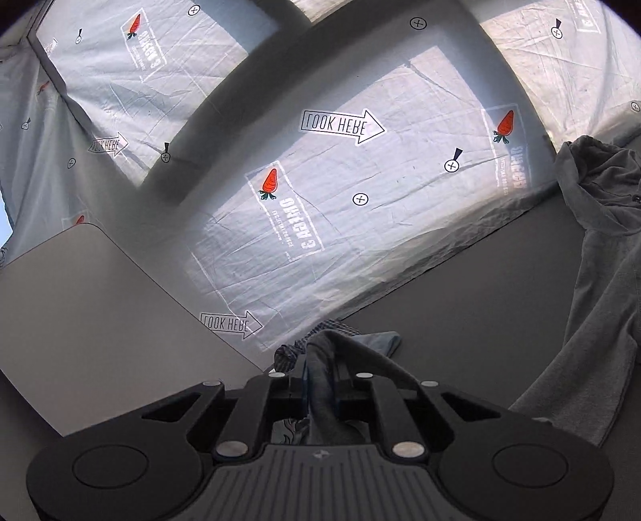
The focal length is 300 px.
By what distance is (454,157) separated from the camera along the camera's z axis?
0.471 m

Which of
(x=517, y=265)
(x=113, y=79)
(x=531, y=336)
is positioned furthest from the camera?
(x=113, y=79)

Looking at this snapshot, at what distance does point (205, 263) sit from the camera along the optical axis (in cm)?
63.8

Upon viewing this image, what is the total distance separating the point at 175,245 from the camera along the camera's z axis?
61.7 centimetres

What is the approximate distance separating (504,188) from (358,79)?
1.147 feet

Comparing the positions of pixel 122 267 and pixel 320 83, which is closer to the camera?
pixel 320 83

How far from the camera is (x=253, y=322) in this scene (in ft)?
2.224

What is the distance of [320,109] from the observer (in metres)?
0.457

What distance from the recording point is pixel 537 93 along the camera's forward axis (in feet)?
1.134

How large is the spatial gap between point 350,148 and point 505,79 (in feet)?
1.091

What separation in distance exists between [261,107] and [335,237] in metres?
0.299

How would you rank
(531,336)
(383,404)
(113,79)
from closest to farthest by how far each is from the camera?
(383,404) → (531,336) → (113,79)

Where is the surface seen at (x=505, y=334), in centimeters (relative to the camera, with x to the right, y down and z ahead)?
(23.7, 5.4, 32.6)

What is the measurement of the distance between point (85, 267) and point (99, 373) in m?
0.221

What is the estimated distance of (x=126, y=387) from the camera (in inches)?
15.80

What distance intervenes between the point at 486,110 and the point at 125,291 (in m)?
0.763

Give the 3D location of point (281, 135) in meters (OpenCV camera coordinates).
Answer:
(-0.070, -0.288, 0.495)

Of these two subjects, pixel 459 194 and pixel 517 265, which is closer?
pixel 517 265

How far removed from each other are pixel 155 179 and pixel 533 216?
79.2 centimetres

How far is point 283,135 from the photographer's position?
49.4cm

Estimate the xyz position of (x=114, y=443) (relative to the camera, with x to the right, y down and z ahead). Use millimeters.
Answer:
(-49, 36, 53)

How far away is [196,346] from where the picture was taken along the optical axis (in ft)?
1.861
